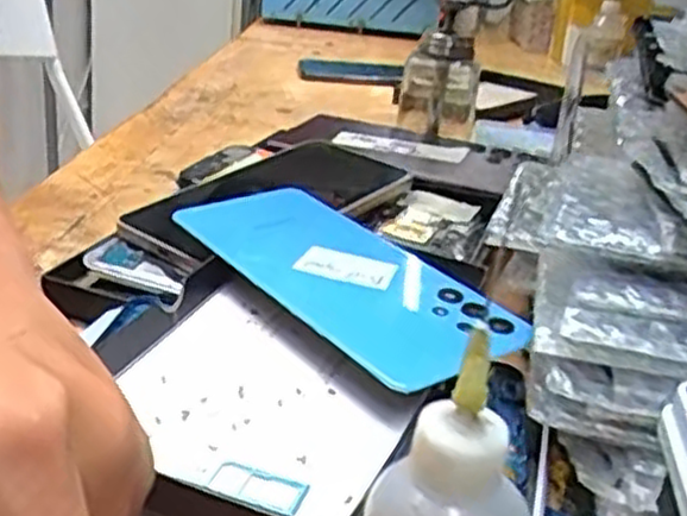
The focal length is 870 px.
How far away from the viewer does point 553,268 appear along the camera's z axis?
1.095ft

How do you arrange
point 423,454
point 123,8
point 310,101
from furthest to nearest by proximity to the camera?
point 123,8 > point 310,101 > point 423,454

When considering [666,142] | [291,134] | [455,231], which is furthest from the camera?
[291,134]

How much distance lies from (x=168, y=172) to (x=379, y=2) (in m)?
0.64

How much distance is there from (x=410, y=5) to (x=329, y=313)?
848mm

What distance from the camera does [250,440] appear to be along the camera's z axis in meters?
0.28

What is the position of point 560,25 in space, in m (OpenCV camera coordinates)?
(0.258, -0.278, 1.052)

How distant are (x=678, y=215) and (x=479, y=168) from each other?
0.864 ft

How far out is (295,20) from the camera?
1.12m

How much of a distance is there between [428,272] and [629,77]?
123mm

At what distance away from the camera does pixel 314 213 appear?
40.1 cm

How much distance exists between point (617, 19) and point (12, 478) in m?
0.95

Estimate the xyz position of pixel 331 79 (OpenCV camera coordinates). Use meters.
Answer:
(-0.013, -0.179, 0.866)

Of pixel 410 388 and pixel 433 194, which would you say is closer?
pixel 410 388

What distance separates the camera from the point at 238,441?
10.95 inches

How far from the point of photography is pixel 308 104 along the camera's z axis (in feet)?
2.66

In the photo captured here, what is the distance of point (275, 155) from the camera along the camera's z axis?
535 mm

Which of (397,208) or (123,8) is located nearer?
(397,208)

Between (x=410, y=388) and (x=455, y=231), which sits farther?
(x=455, y=231)

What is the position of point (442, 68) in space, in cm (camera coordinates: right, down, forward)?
(7.0, -13.4, 61.5)

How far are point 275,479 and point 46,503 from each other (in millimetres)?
123

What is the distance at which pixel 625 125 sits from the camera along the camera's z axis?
1.128ft

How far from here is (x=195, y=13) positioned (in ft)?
6.37
